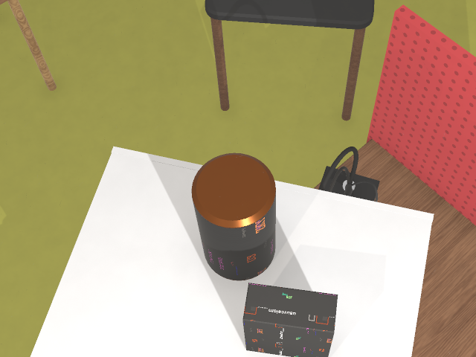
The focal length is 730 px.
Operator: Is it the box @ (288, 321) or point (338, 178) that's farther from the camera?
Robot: point (338, 178)
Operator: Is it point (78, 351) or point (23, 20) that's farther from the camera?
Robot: point (23, 20)
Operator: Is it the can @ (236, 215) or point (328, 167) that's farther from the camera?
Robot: point (328, 167)
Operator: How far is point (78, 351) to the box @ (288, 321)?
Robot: ~0.20 m
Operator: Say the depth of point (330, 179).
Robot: ~1.27 m
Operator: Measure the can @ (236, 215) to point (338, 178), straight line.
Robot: ~0.74 m
